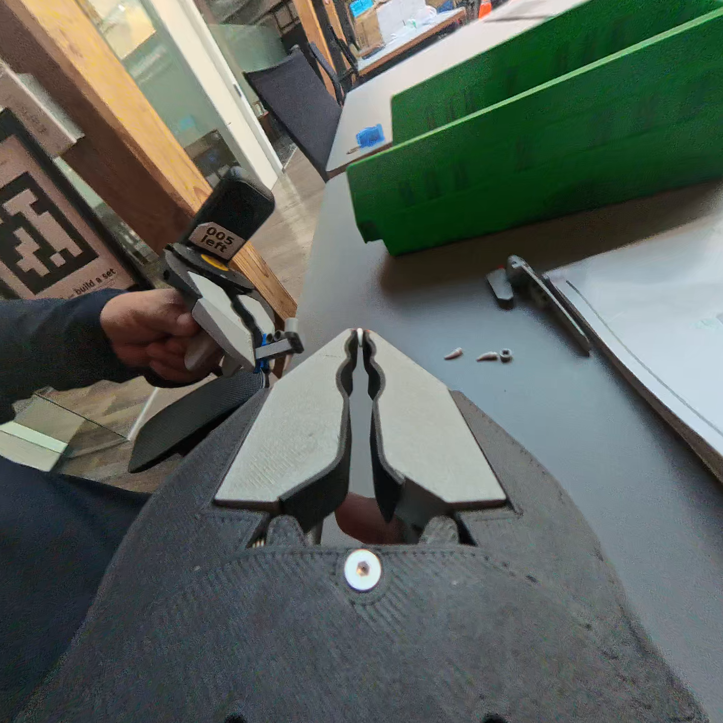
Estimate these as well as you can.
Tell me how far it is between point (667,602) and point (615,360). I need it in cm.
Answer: 11.0 cm.
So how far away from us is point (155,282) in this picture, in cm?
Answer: 357.5 cm.
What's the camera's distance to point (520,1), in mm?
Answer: 1105 mm.
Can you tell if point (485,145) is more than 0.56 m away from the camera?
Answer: No.
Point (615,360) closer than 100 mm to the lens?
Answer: No.
